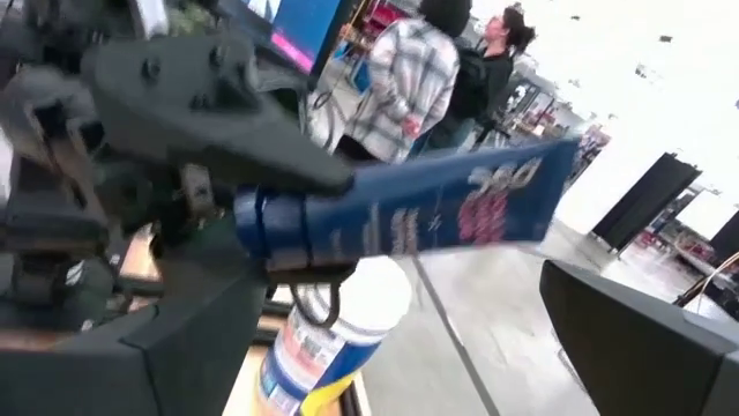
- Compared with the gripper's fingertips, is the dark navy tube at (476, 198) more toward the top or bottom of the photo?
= Top.
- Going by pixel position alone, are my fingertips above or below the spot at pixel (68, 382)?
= Above.
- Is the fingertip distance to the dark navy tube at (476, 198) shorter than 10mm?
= No.
